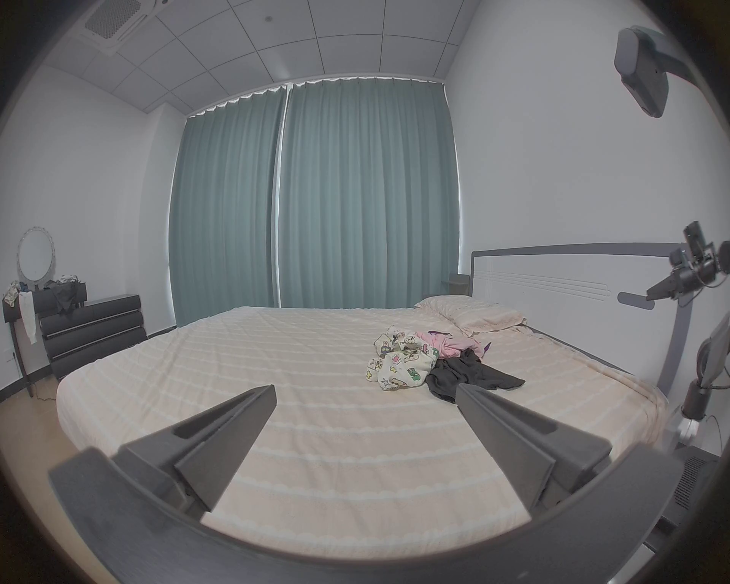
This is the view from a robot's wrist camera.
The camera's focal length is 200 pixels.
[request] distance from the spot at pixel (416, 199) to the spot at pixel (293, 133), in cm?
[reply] 145.9
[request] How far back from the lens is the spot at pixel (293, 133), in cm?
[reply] 164.2
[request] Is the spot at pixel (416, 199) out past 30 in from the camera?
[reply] yes
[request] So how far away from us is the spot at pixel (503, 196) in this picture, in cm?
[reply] 106.1
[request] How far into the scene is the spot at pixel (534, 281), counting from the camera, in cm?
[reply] 83.3
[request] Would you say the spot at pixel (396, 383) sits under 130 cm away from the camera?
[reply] yes
